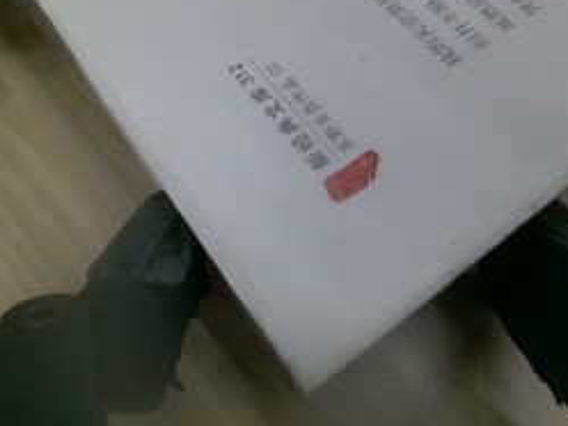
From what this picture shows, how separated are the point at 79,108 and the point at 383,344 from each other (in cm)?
9.6

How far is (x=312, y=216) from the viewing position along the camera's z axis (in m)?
0.070

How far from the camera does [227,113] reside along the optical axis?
7.6cm

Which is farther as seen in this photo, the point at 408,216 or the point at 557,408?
the point at 557,408

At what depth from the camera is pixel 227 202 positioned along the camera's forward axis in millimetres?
72

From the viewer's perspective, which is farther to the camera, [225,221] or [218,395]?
[218,395]

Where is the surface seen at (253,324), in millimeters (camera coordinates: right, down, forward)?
(-6, 23, 107)

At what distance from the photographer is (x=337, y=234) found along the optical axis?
6.9 centimetres

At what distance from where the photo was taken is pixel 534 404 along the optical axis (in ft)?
0.326

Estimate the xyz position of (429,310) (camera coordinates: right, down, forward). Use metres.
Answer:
(0.031, 0.021, 0.107)

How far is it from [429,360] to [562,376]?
0.035m

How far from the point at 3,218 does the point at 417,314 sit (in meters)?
0.098

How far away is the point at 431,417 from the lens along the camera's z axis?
0.327 ft

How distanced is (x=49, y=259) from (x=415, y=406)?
0.281ft

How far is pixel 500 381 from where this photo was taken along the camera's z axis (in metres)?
0.101

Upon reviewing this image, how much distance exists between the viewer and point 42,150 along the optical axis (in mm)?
126

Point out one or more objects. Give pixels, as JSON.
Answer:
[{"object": "book", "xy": [408, 53]}]

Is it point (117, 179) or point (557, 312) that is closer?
point (557, 312)
